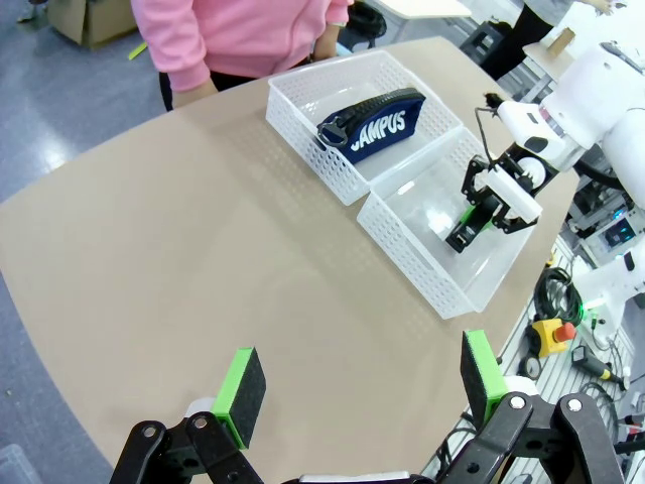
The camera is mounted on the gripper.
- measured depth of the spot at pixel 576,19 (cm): 228.1
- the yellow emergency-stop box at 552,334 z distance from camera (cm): 67.1
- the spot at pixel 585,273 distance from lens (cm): 81.8
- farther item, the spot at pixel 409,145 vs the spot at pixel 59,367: spot at pixel 409,145
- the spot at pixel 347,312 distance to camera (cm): 45.0
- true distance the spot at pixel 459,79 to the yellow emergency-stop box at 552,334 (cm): 66.8
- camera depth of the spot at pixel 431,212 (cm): 57.5
